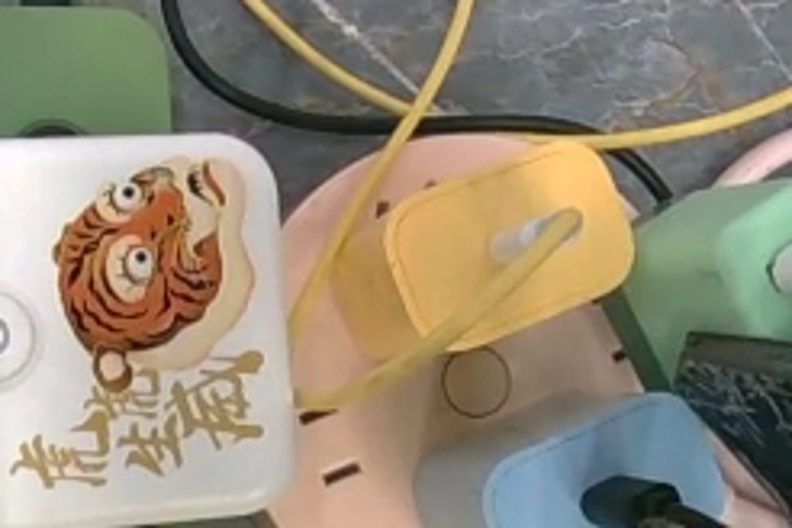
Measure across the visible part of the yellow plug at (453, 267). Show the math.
Actual size ~ 5.3 cm
Edge pixels: (344, 311), (619, 201)
Apparent size = sqrt((619 - 344)**2 + (311 - 201)**2) = 296 px
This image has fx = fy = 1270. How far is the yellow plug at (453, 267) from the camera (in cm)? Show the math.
Depth = focal length * actual size / apparent size = 1270 * 5.3 / 296 = 22.7 cm
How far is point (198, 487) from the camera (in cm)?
18.3
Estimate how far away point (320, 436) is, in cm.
24.8
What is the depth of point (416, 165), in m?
0.253
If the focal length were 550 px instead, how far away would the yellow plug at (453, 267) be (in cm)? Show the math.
Depth = focal length * actual size / apparent size = 550 * 5.3 / 296 = 9.8 cm
